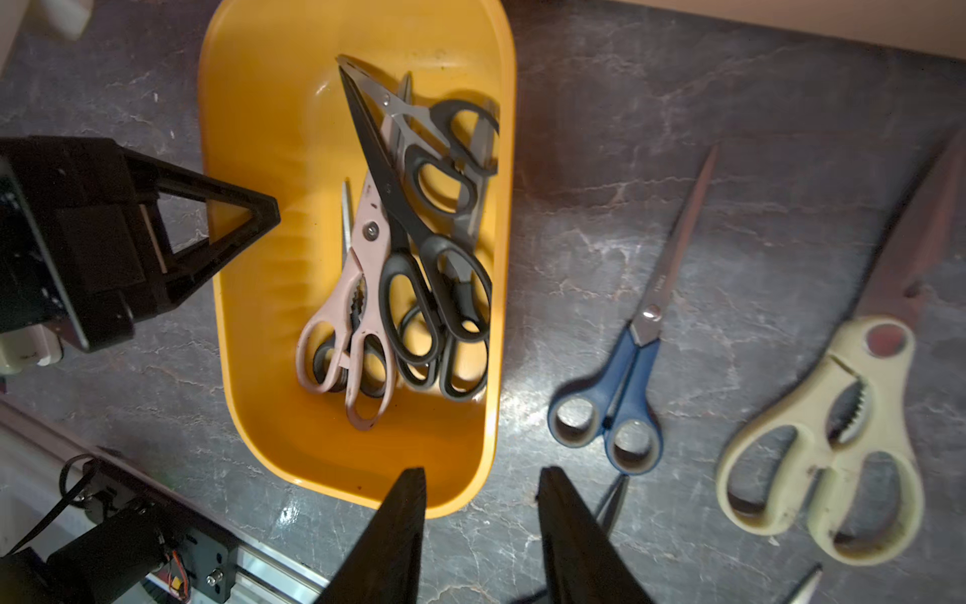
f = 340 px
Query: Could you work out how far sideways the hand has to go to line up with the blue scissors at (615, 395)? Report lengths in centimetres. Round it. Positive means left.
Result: -8
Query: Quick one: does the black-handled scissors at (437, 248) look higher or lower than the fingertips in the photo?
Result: higher
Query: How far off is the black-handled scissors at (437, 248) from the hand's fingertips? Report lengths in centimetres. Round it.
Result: 13
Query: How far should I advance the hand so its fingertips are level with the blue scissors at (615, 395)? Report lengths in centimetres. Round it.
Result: 9
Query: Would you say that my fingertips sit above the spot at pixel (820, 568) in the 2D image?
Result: yes
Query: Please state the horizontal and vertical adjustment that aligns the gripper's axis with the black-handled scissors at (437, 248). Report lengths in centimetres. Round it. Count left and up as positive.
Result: [2, 2]
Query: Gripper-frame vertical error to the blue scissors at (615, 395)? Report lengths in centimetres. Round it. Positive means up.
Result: -5
